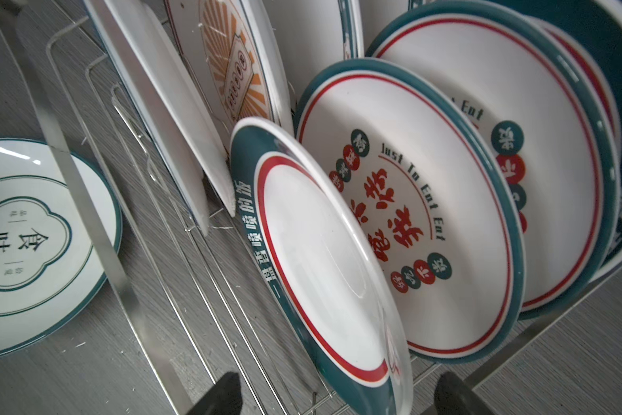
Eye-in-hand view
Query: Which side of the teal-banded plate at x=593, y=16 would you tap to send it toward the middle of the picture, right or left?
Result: right
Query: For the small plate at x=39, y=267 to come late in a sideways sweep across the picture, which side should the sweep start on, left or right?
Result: right
